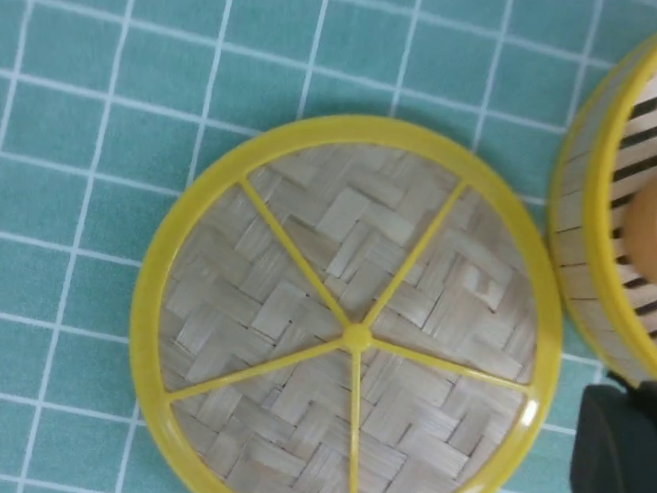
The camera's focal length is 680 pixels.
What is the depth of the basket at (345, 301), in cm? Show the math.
Physical size ≈ 22.1 cm
Opposite edges: (131, 323), (559, 320)
Size in pixels = √((559 - 131)² + (323 - 320)²) = 428 px
Depth = focal length · physical size / size in pixels = 680 · 22.1 / 428 = 35.1 cm
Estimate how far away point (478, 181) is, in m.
0.359
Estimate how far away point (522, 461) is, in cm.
37.9
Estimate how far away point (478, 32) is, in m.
0.378
